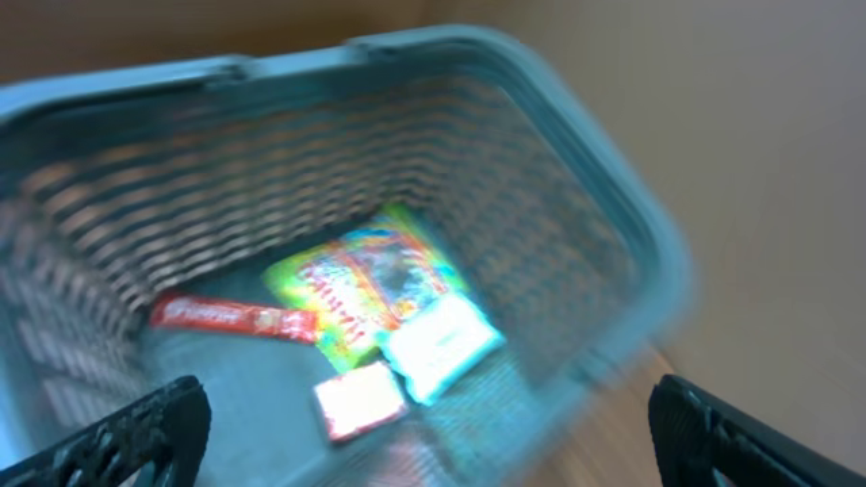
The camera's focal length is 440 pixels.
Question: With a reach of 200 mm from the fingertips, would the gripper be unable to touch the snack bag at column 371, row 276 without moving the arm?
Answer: Yes.

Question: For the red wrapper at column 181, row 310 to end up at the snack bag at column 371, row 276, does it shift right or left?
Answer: Right.

